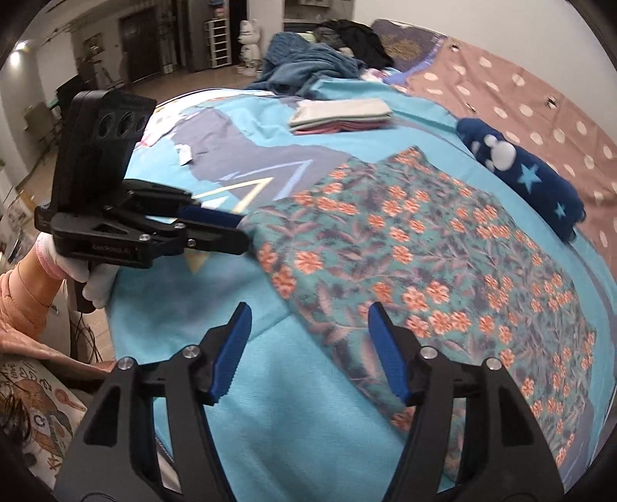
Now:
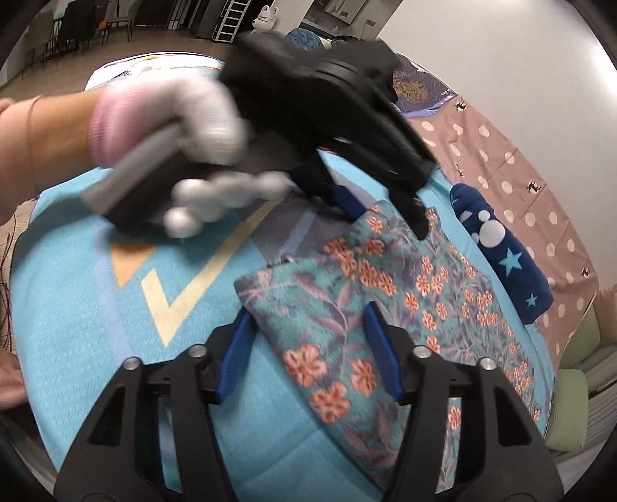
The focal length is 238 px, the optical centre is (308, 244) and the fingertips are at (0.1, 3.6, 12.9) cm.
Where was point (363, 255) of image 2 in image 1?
[320, 193]
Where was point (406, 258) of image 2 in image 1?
[369, 190]
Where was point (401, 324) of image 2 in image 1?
[361, 237]
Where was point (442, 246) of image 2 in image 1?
[421, 175]
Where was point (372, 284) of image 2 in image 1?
[331, 209]
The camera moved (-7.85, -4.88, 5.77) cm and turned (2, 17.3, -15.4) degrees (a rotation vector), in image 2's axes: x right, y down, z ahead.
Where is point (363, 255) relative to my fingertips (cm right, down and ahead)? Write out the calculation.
In image 1: (320, 193)
Lens distortion: small
With the camera's turn undone = (320, 193) rotated by (-2, -17.3, 15.4) degrees = (260, 196)
Parallax in x = 260 - 363 = -103 px
Pixels from centre = 260 - 308 = -48 px
Depth = (focal length × move right - pixels from centre × move ahead) / parallax = (238 × (-7.85) - (-48) × 5.77) / (-103) = (-1868.3 - (-276.96)) / (-103) = -1591.34 / (-103) = 15.4 cm
Right of the camera = (x - centre x) × depth / focal length = (363 - 308) × 15.4 / 238 = 3.6 cm
Down from the camera = (y - centre y) × depth / focal length = (255 - 244) × 15.4 / 238 = 0.7 cm
Offset = (right, down, depth) - fingertips = (3.6, 0.7, 15.4) - (0.1, 3.6, 12.9) = (3.5, -2.9, 2.5) cm
Would the fingertips close on that exact spot? no
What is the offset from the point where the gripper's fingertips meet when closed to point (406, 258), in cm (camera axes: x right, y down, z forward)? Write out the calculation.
In image 1: (369, 190)
Lens distortion: small
With the camera's turn undone = (369, 190) rotated by (-2, -17.3, 15.4) degrees = (307, 208)
Parallax in x = 307 - 406 = -99 px
Pixels from centre = 307 - 308 = -1 px
Depth = (focal length × move right - pixels from centre × move ahead) / parallax = (238 × (-7.85) - (-1) × 5.77) / (-99) = (-1868.3 - (-5.77)) / (-99) = -1862.53 / (-99) = 18.8 cm
Right of the camera ≈ 8.2 cm
Down from the camera ≈ 1.1 cm
Offset = (right, down, depth) - fingertips = (8.2, 1.1, 18.8) - (0.1, 3.6, 12.9) = (8.1, -2.5, 5.9) cm
Would the fingertips close on that exact spot? no
